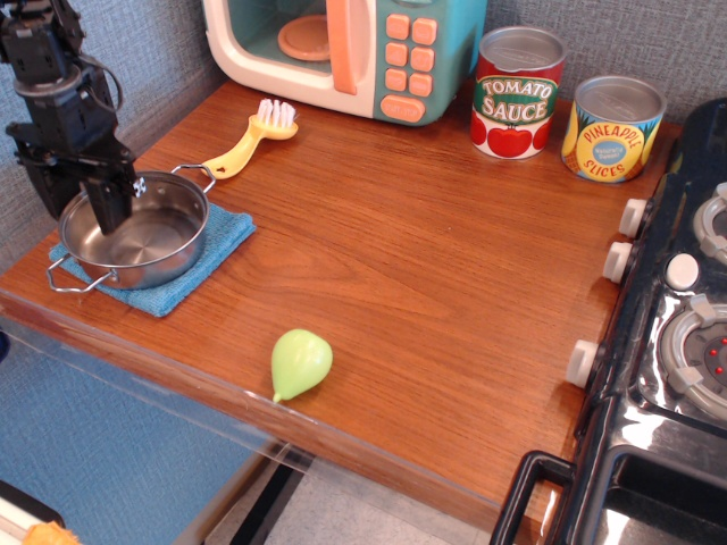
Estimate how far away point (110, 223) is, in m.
0.47
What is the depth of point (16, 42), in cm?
39.9
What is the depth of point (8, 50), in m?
0.40
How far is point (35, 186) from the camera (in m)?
0.48
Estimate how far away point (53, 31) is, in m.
0.40
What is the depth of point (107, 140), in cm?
45.6
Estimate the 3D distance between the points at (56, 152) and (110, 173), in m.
0.04
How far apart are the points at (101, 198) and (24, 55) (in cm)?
9.7
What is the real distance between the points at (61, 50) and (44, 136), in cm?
6.0
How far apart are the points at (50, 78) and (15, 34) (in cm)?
3.0
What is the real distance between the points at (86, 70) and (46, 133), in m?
0.05
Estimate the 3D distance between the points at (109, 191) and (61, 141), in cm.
4.2
